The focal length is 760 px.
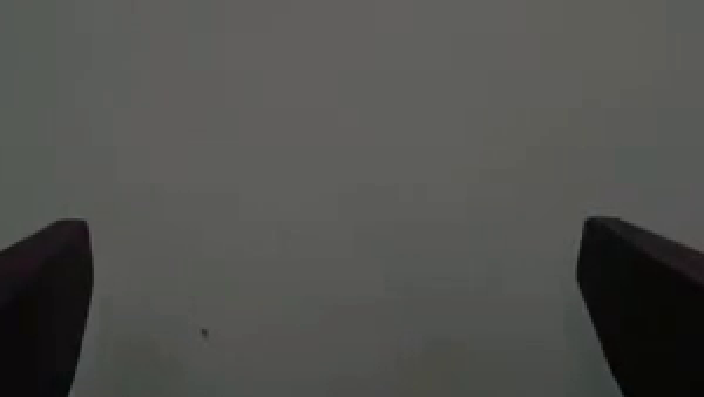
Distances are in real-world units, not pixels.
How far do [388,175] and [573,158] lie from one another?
0.035m

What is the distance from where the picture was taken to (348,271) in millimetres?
137

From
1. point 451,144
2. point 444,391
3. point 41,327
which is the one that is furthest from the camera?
point 451,144

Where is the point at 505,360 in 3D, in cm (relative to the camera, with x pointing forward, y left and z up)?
(13.1, -2.5, -2.6)

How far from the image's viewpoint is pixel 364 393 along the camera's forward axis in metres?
0.128

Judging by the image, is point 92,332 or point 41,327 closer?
point 41,327

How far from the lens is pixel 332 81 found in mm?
155

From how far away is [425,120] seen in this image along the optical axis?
151 mm

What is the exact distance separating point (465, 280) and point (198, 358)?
48mm

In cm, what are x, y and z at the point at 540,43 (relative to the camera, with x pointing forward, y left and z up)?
(16.0, -3.9, 3.2)

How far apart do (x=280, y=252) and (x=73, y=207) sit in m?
0.041

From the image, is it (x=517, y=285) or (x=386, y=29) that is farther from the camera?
(x=386, y=29)

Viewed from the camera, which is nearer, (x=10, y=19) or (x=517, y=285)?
(x=517, y=285)

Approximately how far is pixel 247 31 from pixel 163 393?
0.251ft

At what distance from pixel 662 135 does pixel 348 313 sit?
0.070 m

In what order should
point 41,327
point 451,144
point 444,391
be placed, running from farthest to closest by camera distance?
1. point 451,144
2. point 444,391
3. point 41,327

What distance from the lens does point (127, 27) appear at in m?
0.161

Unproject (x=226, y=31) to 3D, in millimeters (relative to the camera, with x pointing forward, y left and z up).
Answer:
(161, 27, 36)

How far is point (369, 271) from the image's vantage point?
0.450 ft

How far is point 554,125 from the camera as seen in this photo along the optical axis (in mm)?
151

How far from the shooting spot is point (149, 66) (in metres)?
0.156

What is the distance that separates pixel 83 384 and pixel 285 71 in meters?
0.072

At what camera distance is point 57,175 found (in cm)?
14.4
